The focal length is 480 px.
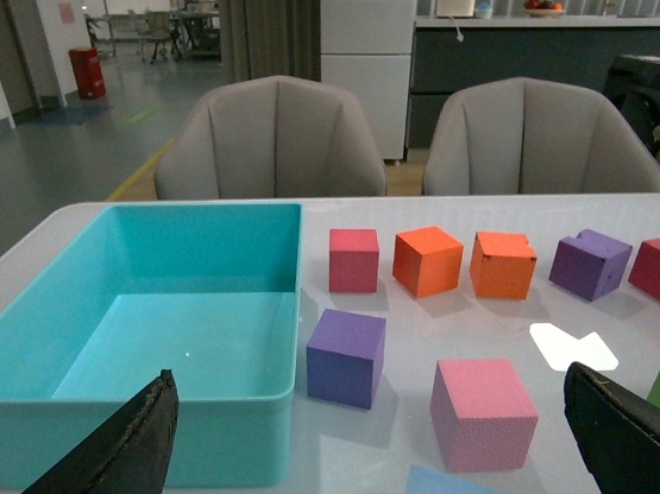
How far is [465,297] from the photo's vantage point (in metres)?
0.581

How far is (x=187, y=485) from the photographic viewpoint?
13.43 inches

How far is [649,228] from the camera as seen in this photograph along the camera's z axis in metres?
0.765

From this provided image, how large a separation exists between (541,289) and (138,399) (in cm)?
59.4

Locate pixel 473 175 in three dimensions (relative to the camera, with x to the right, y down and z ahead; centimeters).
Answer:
(31.0, -15.5, 104.3)

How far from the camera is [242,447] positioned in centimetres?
31.6

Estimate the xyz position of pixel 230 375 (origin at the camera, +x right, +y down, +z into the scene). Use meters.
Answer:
(-0.097, 0.126, 0.455)

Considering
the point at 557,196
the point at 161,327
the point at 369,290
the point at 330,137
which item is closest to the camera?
the point at 161,327

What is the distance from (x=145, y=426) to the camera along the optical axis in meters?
0.082

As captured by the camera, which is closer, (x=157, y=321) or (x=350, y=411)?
(x=350, y=411)

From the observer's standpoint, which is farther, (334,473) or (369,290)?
(369,290)

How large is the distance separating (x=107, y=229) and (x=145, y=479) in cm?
52.9

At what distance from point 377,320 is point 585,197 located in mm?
627

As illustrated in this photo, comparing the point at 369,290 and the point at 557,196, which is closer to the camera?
the point at 369,290

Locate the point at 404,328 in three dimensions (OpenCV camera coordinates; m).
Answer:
(0.083, 0.091, 0.528)

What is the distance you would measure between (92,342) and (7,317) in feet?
0.434

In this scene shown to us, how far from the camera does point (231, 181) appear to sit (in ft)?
3.427

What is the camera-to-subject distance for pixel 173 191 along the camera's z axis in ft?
3.190

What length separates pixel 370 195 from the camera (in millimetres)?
951

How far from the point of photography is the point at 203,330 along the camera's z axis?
0.517m

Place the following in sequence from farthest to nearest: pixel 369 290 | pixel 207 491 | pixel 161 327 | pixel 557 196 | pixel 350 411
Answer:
pixel 557 196, pixel 369 290, pixel 161 327, pixel 350 411, pixel 207 491

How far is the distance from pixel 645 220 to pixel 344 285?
55.2cm

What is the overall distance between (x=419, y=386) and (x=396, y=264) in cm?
19.2
